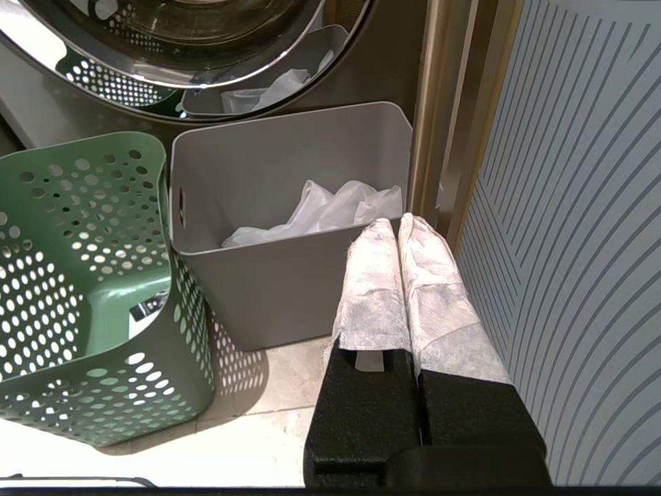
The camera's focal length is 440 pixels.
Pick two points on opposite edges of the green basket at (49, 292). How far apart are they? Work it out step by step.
True size ≈ 42.3 cm
Opposite edges: (22, 151), (79, 440)
Size in the image = √((79 − 22)² + (440 − 151)²) = 295 px
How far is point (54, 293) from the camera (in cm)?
73.1
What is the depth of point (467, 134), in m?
0.314
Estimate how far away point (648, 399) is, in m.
0.217
